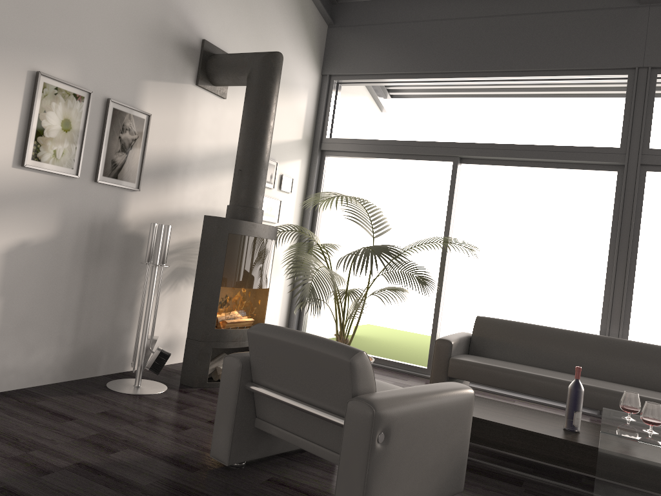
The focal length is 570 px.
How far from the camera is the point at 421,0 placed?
19.8 ft

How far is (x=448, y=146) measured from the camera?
5777 millimetres

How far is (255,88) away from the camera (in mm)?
4464

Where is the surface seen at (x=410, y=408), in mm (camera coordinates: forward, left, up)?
(2342, -329, -747)

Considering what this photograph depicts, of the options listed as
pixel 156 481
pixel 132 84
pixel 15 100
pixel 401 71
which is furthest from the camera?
pixel 401 71

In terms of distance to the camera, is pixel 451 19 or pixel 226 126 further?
pixel 451 19

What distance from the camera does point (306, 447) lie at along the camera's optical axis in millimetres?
2545

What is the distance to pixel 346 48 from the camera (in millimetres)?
6366

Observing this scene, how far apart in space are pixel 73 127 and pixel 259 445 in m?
2.31

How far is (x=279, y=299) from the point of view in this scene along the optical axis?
6151 mm

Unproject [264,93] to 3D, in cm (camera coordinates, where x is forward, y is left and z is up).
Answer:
(446, 52, 103)

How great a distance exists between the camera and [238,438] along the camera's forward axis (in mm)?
2713

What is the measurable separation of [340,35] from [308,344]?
4.78 metres

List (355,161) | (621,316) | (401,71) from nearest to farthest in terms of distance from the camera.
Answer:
(621,316) < (401,71) < (355,161)

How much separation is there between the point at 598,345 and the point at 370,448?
313 centimetres

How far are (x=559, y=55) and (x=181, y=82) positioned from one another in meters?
3.45

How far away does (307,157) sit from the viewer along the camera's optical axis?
6391mm

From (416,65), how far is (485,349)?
296cm

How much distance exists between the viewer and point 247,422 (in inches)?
108

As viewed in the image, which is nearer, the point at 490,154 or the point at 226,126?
the point at 226,126

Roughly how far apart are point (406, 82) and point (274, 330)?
4.25 meters

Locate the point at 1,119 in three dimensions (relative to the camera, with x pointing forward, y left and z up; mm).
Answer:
(3256, 1872, 607)

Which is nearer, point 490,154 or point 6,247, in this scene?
point 6,247
